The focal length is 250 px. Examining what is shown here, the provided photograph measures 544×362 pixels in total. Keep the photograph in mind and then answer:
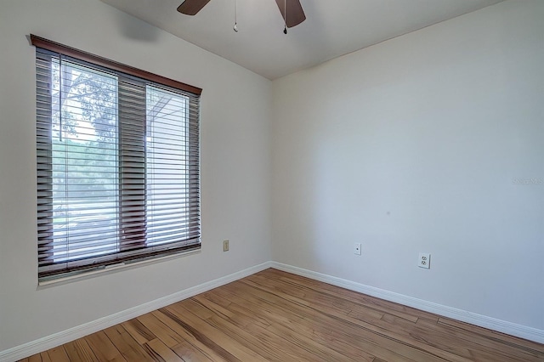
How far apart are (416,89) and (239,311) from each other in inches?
95.8

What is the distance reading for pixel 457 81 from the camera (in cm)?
196

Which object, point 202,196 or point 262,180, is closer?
point 202,196

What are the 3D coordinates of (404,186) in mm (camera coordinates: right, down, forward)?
(1178, 49, 2207)

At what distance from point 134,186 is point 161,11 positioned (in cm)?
138

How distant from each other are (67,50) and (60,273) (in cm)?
149

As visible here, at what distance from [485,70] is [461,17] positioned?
18.6 inches

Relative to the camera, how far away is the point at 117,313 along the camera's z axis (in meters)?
1.89

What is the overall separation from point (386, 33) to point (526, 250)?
1.99m

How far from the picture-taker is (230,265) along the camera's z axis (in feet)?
8.95

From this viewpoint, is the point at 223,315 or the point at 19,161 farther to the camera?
the point at 223,315

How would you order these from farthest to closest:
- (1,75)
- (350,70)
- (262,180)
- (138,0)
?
1. (262,180)
2. (350,70)
3. (138,0)
4. (1,75)

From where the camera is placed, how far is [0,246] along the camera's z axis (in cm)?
145

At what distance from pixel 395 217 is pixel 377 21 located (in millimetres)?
1666

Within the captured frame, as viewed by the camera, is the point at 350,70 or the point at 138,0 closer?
the point at 138,0

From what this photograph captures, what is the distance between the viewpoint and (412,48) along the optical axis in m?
2.16

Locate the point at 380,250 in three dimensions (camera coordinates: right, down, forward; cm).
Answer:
(102, 65, 234)

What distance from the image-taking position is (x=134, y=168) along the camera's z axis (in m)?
2.02

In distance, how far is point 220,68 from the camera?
8.56 ft

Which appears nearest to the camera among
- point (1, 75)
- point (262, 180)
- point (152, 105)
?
point (1, 75)

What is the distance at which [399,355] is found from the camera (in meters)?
1.56

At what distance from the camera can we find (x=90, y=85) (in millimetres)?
1795

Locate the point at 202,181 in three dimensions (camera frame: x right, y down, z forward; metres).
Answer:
(-0.69, 0.00, 2.46)
